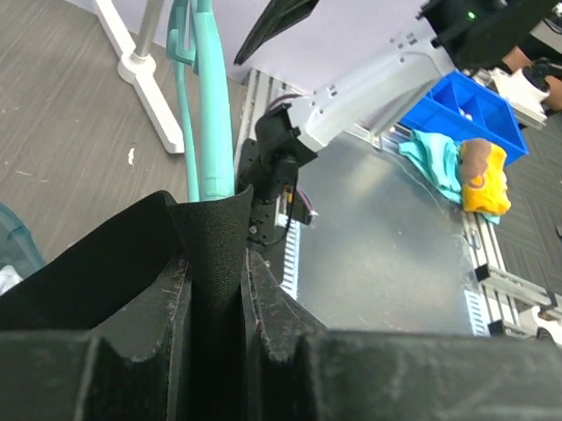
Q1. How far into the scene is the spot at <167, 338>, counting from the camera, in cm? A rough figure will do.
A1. About 7 centimetres from the camera.

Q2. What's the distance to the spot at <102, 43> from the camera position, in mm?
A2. Estimated at 727 millimetres.

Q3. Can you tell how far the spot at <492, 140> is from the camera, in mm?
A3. 1068 millimetres or so.

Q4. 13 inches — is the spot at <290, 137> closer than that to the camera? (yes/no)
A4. no

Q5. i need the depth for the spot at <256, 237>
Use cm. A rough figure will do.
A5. It's about 65 centimetres away.

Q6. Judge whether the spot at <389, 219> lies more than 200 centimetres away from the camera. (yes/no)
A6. no

